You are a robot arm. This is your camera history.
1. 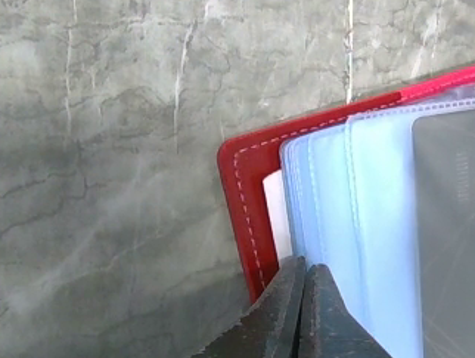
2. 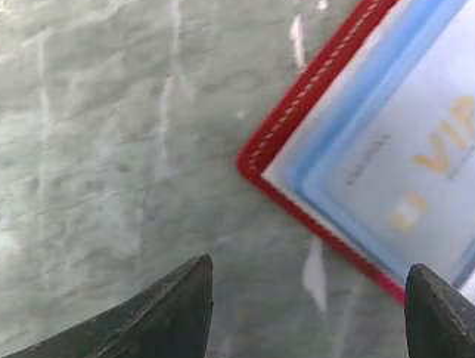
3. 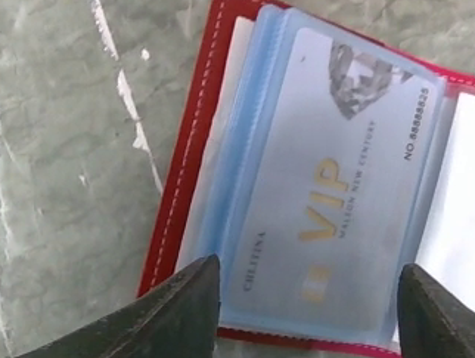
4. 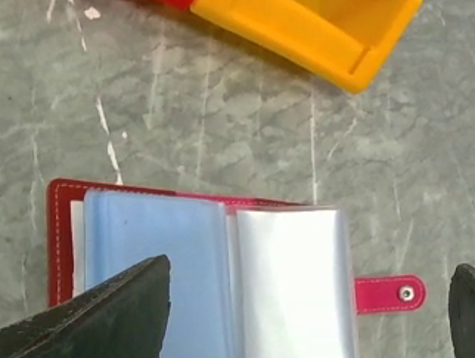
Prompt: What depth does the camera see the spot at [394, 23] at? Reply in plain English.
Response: I'd estimate 33.0 cm.

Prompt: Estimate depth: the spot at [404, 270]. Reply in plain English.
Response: I'd say 37.0 cm.

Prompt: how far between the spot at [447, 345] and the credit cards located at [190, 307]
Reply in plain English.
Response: ~20.5 cm

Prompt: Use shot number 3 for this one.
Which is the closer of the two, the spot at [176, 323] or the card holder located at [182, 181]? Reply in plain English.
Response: The spot at [176, 323] is nearer.

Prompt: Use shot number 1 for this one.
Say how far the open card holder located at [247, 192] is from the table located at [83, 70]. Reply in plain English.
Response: It comes to 4.6 cm.

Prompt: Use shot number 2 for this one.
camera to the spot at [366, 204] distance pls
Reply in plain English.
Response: Around 16.3 cm.

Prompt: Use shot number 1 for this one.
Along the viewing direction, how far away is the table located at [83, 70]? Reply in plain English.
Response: Approximately 12.2 cm.

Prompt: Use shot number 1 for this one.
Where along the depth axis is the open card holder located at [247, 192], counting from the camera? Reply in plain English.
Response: I'd say 14.3 cm.

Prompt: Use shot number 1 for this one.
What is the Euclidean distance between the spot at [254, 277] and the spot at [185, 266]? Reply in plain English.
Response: Close to 1.9 cm.

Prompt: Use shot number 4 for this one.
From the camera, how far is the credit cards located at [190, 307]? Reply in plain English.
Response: It's roughly 26.1 cm from the lens.

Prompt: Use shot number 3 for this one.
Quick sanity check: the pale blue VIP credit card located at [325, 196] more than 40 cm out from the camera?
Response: no

